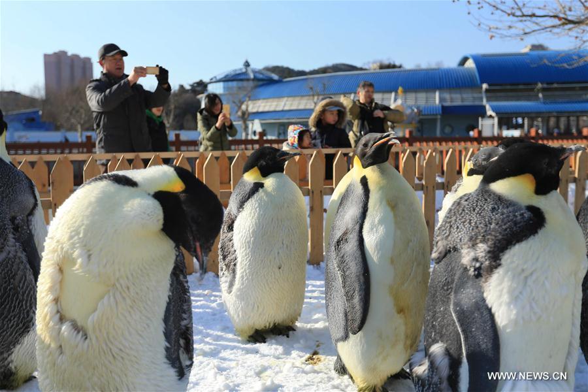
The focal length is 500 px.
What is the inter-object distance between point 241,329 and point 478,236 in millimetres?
1682

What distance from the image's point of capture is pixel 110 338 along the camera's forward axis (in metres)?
1.40

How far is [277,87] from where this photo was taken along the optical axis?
41.0 metres

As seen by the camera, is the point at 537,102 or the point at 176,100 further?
the point at 176,100

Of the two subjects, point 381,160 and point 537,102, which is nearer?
point 381,160

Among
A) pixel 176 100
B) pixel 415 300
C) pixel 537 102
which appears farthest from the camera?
pixel 176 100

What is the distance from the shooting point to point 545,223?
1.48 meters

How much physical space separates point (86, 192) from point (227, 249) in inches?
58.4

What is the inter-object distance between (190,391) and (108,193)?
123 centimetres

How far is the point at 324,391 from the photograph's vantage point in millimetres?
2207

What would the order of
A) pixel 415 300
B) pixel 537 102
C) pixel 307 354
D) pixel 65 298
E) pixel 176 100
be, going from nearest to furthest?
1. pixel 65 298
2. pixel 415 300
3. pixel 307 354
4. pixel 537 102
5. pixel 176 100

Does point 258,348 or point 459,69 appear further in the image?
point 459,69

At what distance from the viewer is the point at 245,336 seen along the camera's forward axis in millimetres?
2836

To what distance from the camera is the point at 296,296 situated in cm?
288

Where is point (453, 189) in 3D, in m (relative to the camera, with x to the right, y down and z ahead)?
(0.86, -0.03, 2.72)

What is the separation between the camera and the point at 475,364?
1.48 metres

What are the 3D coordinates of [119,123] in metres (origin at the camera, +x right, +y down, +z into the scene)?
(-1.40, -0.58, 4.03)

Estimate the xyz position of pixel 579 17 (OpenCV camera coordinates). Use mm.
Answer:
(3653, -2284, 6430)

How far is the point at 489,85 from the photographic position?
3155 centimetres

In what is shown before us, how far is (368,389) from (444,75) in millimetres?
34819

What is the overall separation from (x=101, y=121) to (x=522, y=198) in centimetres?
343

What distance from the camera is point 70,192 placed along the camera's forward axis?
4160mm

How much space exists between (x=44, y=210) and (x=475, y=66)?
3310 centimetres
